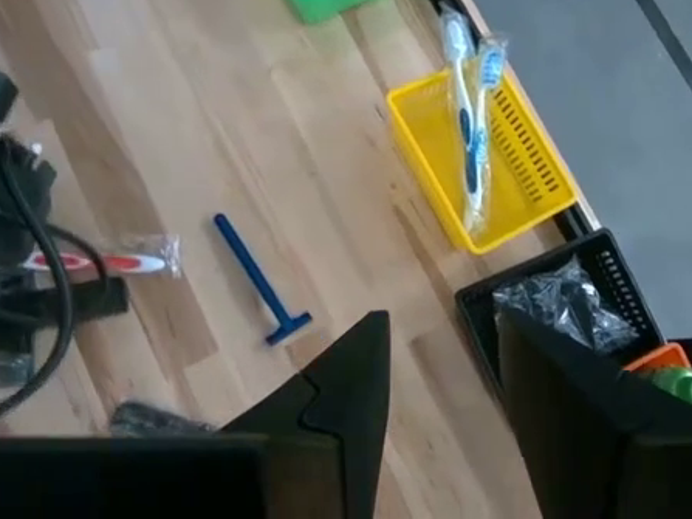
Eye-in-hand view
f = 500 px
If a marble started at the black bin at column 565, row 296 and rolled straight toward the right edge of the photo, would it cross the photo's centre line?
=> no
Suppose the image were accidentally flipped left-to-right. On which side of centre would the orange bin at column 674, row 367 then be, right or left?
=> left
